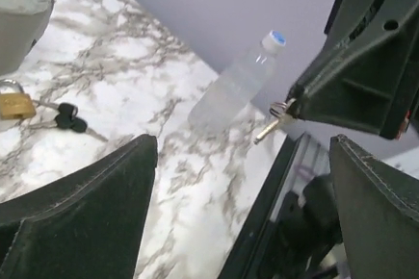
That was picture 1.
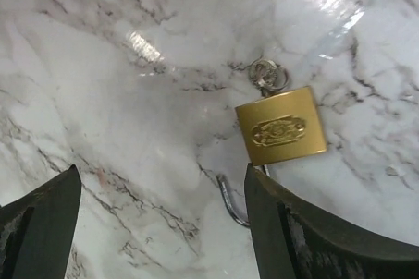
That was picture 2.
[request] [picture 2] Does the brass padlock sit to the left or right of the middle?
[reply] right
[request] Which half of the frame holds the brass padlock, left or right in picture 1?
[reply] left
